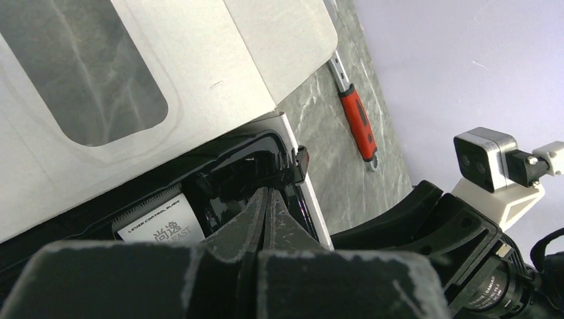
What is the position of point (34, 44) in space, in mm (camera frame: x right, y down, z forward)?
(-127, -60, 146)

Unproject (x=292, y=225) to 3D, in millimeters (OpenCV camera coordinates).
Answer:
(4, 21, 93)

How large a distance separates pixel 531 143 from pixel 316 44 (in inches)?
19.04

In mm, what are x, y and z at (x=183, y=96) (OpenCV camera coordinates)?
(-49, -33, 144)

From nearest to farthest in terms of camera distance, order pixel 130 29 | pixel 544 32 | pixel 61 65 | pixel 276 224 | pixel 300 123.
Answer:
pixel 276 224 → pixel 130 29 → pixel 61 65 → pixel 300 123 → pixel 544 32

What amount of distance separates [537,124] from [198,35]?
1.729ft

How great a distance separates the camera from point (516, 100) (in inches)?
17.21

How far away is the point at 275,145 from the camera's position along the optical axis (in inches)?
7.64

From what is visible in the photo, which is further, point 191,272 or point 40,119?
point 40,119

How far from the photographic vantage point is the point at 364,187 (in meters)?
0.412

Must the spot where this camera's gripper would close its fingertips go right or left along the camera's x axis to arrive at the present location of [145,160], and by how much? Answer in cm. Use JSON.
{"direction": "left", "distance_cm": 5.3}

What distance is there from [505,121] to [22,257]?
0.590 metres

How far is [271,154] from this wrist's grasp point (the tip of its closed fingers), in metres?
0.048

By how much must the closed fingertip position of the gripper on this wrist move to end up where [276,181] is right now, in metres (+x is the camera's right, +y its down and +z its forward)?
(0.003, -0.004, 0.045)

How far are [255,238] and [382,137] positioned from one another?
433 millimetres

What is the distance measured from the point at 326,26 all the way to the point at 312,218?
13.1 cm

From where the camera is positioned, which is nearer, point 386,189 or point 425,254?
point 425,254

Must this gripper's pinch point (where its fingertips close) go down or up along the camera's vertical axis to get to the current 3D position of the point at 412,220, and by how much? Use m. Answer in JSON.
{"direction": "down", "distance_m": 0.032}

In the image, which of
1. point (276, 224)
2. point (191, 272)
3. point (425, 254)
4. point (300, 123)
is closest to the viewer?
point (191, 272)

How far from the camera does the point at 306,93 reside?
0.322 metres

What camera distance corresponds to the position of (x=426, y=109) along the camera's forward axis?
0.515m

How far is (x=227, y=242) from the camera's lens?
0.079 metres

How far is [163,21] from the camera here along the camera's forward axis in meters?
0.146

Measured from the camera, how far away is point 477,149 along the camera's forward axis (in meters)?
0.211

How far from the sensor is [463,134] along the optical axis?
229 mm

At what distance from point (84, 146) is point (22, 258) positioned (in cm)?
4.3

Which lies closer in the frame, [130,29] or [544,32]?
[130,29]
